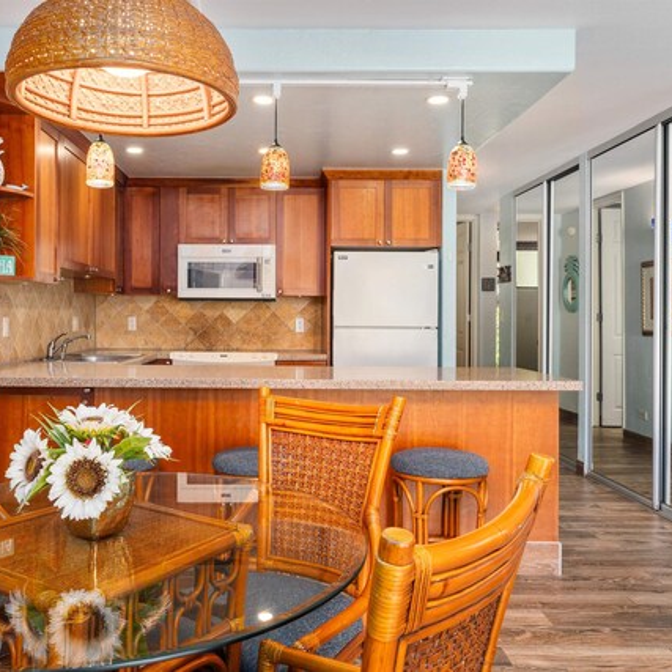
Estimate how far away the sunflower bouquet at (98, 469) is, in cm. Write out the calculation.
Edges: (9, 457), (172, 457)
Actual span ≈ 31.6 cm
Span in the image = 172 - 9 = 163 px
Focal length ≈ 650 px
Distance = focal length · actual span / span in the image = 650 · 31.6 / 163 = 126.0 cm
